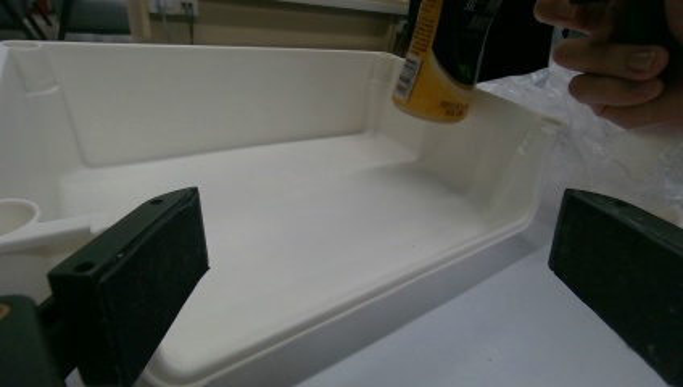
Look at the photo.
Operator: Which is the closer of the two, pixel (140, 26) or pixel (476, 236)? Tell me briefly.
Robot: Pixel (476, 236).
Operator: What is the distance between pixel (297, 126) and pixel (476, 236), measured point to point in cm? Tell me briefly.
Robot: About 18.3 cm, straight-line.
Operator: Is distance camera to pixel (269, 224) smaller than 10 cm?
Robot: No
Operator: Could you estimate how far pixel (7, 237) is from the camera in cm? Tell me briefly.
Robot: Estimated at 7.9 cm.
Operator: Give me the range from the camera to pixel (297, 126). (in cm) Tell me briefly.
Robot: Roughly 32.7 cm.
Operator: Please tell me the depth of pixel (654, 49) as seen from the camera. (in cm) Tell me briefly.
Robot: I'd estimate 18.9 cm.
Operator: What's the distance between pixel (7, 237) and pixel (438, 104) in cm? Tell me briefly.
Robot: It's about 23.8 cm.
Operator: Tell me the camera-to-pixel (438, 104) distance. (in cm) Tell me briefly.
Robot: Estimated at 25.1 cm.
